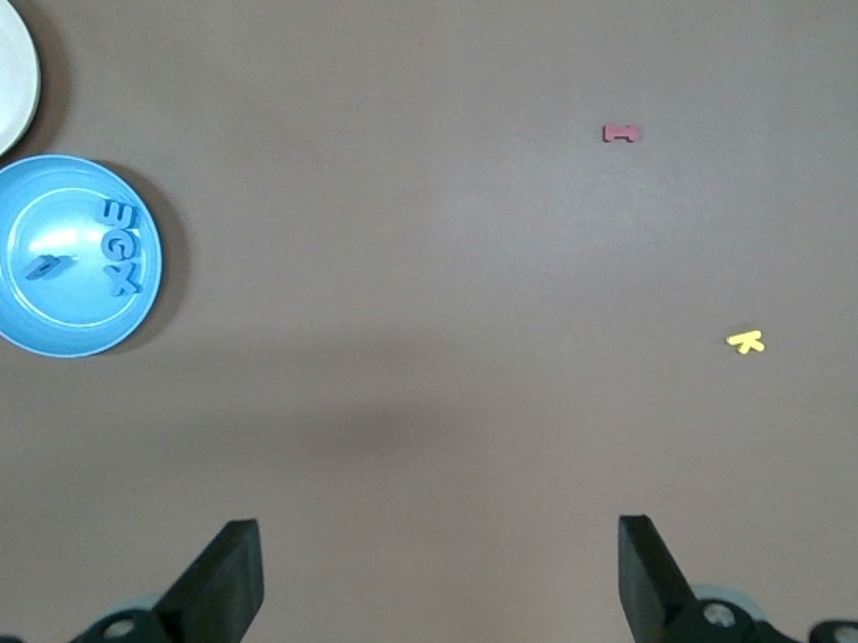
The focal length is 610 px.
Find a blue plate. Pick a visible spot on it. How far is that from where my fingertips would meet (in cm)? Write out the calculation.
Where the fingertips would meet: at (442, 526), depth ~ 16.4 cm
Blue plate: at (68, 247), depth ~ 60.5 cm
Ahead = object depth - fingertip depth = 60.5 - 16.4 = 44.1 cm
Right of the fingertips ~ -40.6 cm
Down from the fingertips ~ -11.8 cm
Total distance = sqrt(ahead**2 + right**2 + down**2) = sqrt(44.1**2 + (-40.6)**2 + (-11.8)**2) = 61.1 cm
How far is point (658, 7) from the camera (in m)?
0.590
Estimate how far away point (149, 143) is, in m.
0.604
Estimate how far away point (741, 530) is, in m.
0.637
